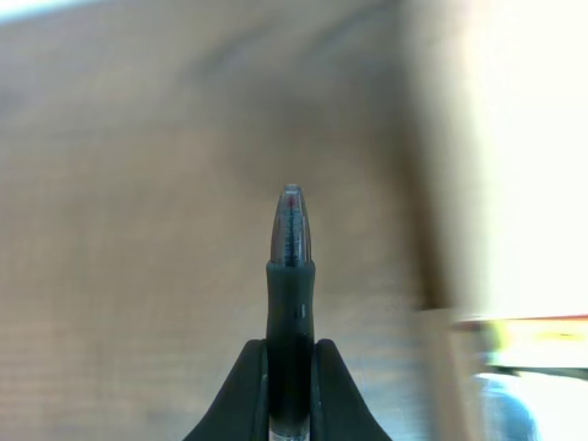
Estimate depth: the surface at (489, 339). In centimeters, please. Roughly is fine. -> 26 centimeters
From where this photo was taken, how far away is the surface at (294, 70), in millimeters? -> 301 millimeters
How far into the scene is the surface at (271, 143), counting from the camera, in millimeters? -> 294 millimeters
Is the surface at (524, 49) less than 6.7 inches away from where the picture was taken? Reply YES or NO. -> NO
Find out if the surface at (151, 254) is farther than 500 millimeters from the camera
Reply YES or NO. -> NO
